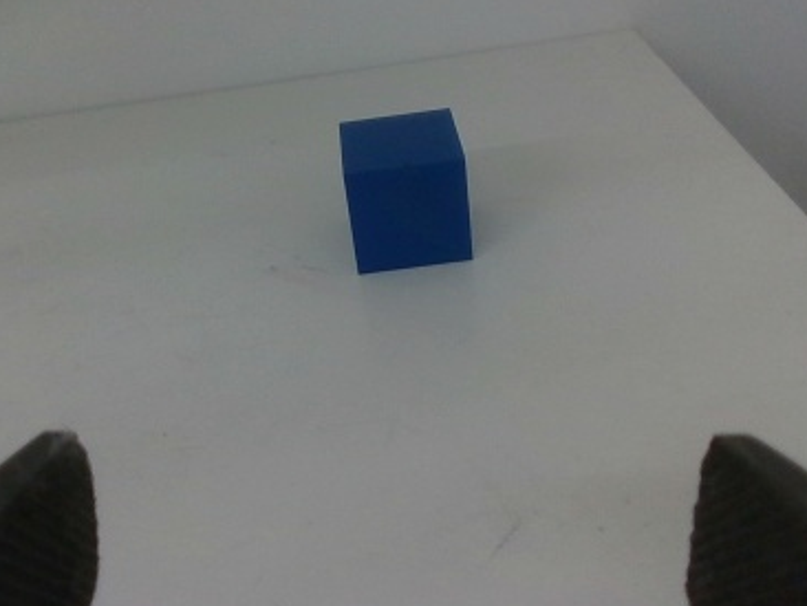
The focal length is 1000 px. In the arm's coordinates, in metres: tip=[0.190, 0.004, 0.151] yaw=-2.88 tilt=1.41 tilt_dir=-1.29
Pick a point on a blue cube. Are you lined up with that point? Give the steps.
Blue cube: pixel (404, 159)
Where the gripper would land if lowered vertically: below the picture
Gap right in the picture ≈ 0.008 m
Gap up in the picture ≈ 0.286 m
Picture right, in the arm's axes = (cos(yaw), sin(yaw)) = (cos(-2.88), sin(-2.88)) = (-0.966, -0.259)
Picture up, in the arm's axes = (-sin(yaw), cos(yaw)) = (0.259, -0.966)
Move = gap right × picture right + gap up × picture up = 0.008 × (-0.966, -0.259) + 0.286 × (0.259, -0.966) = (0.066, -0.278) m
New position = tip + move = (0.190, 0.004) + (0.066, -0.278) = (0.256, -0.274) m
Length of the move = √(0.066² + (-0.278)²) = 0.286 m
Lined up (within 0.02 m)? 0.286 ≥ 0.02, so no
